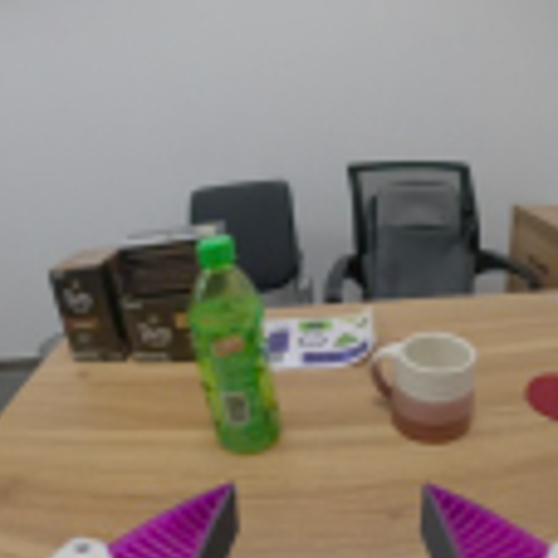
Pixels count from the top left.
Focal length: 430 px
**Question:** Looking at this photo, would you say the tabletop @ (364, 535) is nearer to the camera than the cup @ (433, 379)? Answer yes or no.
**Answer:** yes

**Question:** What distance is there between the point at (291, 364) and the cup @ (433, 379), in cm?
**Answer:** about 21.5 cm

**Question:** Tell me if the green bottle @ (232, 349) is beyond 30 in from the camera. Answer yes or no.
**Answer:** no

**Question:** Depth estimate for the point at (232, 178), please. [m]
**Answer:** about 1.753 m

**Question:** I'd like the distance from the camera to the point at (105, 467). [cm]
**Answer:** about 38.1 cm

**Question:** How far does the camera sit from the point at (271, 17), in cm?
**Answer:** about 151.0 cm

